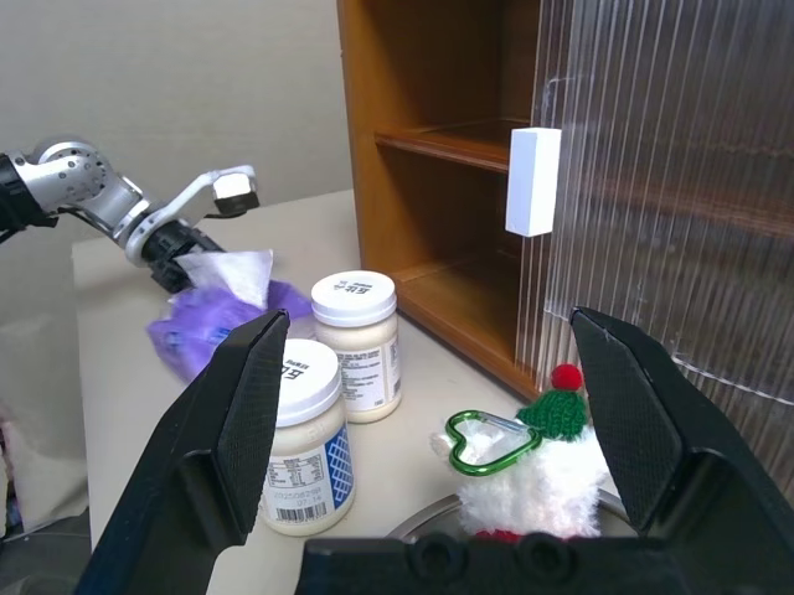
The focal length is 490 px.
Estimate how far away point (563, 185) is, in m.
0.244
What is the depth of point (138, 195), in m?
0.441
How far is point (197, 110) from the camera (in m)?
0.873
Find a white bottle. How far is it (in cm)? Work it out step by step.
Location: (310, 486)
Edge pixels: (301, 535), (331, 351)
Size in pixels = sqrt((331 - 301)^2 + (535 - 351)^2) = 186 px
Real size: about 9.4 cm
Depth = focal length * real size / size in pixels = 490 * 9.4 / 186 = 24.8 cm
